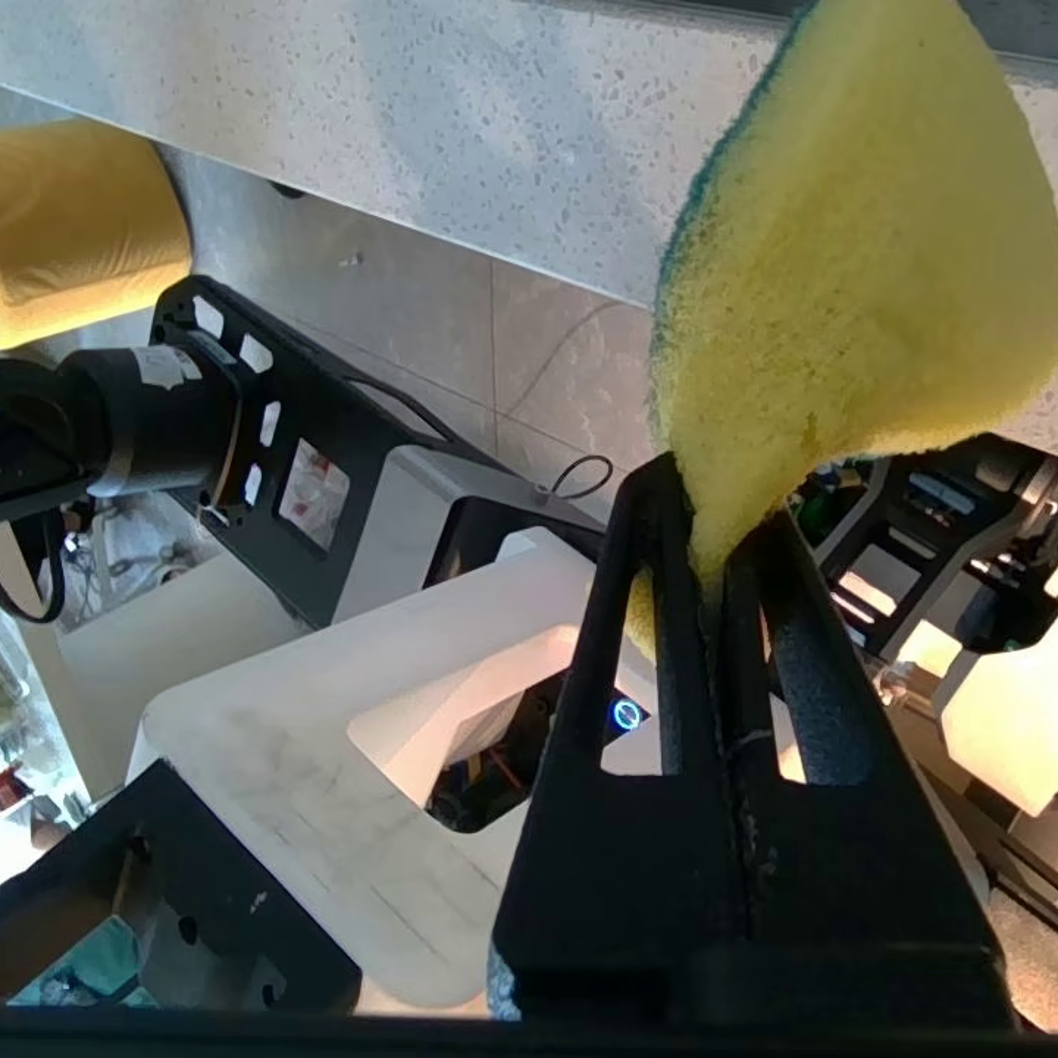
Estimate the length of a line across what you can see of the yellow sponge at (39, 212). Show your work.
Real size ≈ 40.4 cm
Endpoints: (16, 129), (72, 328)
Apparent size = √((72 - 16)² + (328 - 129)²) = 207 px
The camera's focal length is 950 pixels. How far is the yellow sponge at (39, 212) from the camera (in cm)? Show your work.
Depth = focal length × real size / apparent size = 950 × 40.4 / 207 = 185.4 cm
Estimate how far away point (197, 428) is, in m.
0.56
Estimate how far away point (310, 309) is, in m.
1.95
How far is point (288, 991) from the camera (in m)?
0.24
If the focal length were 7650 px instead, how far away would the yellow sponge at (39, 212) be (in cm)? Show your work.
Depth = focal length × real size / apparent size = 7650 × 40.4 / 207 = 1493.0 cm
